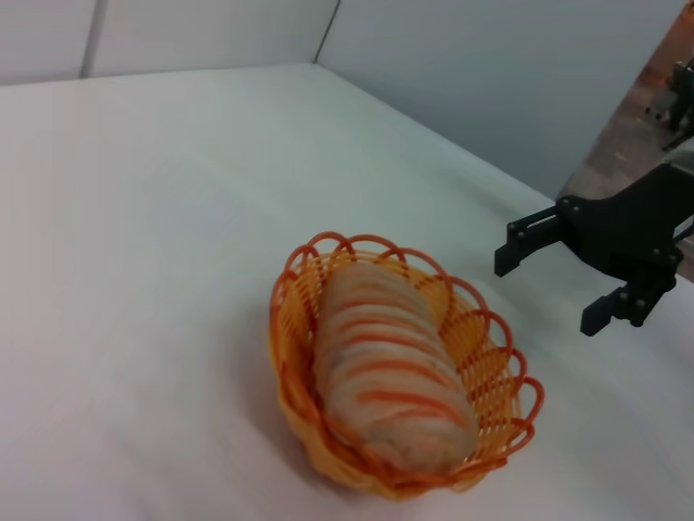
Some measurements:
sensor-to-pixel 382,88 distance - 860 mm.
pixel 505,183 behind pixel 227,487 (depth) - 502 mm.
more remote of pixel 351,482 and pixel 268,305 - Pixel 268,305.
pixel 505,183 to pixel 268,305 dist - 467 mm.
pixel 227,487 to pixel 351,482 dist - 49 mm.
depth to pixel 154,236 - 378 mm.
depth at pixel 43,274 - 314 mm.
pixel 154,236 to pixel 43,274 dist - 75 mm.
